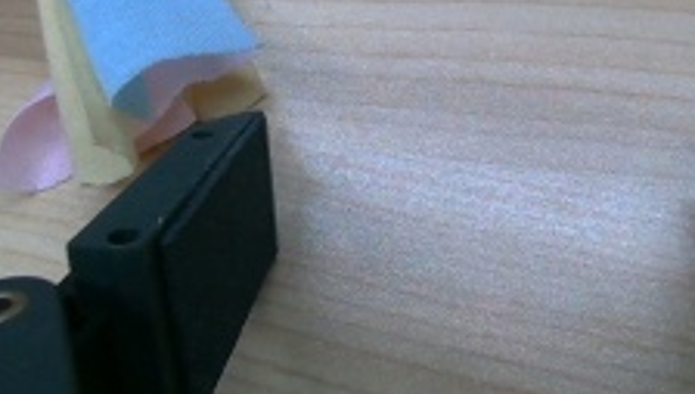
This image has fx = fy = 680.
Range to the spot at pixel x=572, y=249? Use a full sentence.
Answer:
The distance from the camera to the spot at pixel x=572, y=249 is 100 mm.
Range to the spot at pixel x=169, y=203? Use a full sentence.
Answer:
The distance from the camera to the spot at pixel x=169, y=203 is 71 mm.
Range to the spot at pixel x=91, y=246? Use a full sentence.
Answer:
The distance from the camera to the spot at pixel x=91, y=246 is 65 mm.
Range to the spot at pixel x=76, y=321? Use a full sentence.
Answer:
The distance from the camera to the spot at pixel x=76, y=321 is 69 mm.
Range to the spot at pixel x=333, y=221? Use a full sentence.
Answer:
The distance from the camera to the spot at pixel x=333, y=221 is 107 mm.
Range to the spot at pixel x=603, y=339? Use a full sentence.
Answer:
The distance from the camera to the spot at pixel x=603, y=339 is 94 mm.
